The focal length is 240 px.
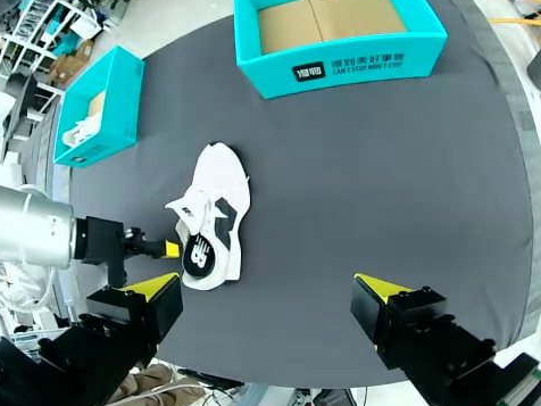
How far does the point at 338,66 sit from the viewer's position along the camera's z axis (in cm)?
36.3

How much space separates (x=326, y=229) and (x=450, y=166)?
278 mm

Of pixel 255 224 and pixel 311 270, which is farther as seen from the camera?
pixel 255 224

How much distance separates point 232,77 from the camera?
1.661ft

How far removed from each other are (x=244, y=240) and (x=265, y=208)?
0.08m

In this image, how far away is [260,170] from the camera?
0.48 metres

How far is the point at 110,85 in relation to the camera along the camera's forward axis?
489 millimetres

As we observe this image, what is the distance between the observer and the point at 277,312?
18.01 inches

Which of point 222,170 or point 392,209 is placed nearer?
point 392,209

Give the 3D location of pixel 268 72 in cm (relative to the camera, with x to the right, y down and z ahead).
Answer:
(-0.3, -23.1, 37.8)

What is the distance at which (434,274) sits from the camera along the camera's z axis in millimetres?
365

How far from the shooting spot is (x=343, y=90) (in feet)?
1.41

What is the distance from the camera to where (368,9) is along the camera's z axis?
0.40m

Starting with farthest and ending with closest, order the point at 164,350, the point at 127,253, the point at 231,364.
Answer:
1. the point at 164,350
2. the point at 231,364
3. the point at 127,253

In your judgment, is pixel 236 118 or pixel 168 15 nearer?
pixel 236 118

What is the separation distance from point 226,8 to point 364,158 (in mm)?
1918

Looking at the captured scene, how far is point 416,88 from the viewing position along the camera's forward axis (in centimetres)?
38.0

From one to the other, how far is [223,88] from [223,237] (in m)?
0.35

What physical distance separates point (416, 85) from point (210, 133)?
466 mm

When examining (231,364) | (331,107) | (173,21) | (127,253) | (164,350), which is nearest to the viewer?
(127,253)

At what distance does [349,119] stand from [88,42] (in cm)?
387.0

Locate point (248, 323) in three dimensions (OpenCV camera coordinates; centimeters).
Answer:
(-4.8, 26.5, 47.6)

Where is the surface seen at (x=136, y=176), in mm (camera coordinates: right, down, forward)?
(-373, -69, 590)
